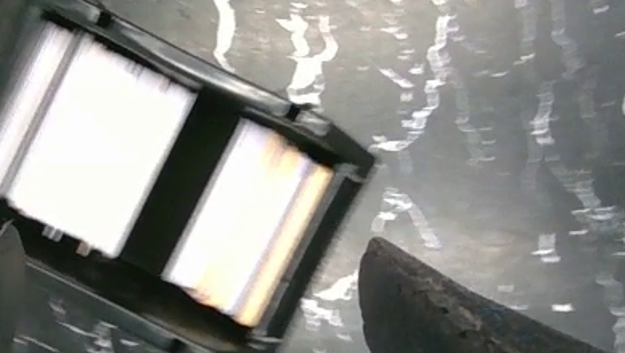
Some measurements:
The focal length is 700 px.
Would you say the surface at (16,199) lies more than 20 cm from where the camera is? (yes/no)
yes

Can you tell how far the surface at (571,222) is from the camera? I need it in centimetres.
41.2 cm

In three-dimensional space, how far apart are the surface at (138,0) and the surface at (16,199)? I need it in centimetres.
12.6 cm

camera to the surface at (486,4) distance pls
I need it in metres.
0.392 m

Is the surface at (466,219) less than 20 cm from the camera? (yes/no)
no

